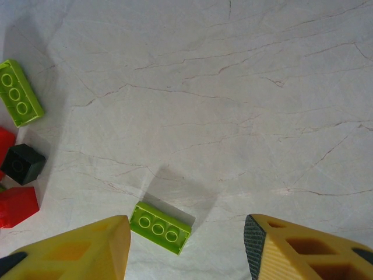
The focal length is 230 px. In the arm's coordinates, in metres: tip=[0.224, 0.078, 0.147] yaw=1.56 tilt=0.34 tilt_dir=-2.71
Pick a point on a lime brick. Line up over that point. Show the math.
Lime brick: pixel (160, 227)
Spot straight below the gripper: (207, 155)
Offset right in the image ~ -0.050 m
Offset up in the image ~ -0.081 m
Image right, in the arm's axes = (cos(yaw), sin(yaw)) = (cos(1.56), sin(1.56)) = (0.011, 1.000)
Image up, in the arm's axes = (-sin(yaw), cos(yaw)) = (-1.000, 0.011)
Move = offset right * image right + offset up * image up = -0.050 * (0.011, 1.000) + (-0.081) * (-1.000, 0.011) = (0.080, -0.051) m
New position = tip + move = (0.224, 0.078) + (0.080, -0.051) = (0.304, 0.027) m
Distance to move = sqrt(0.080**2 + (-0.051)**2) = 0.095 m
Lined up before moving (within 0.02 m)? 0.095 >= 0.02, so no
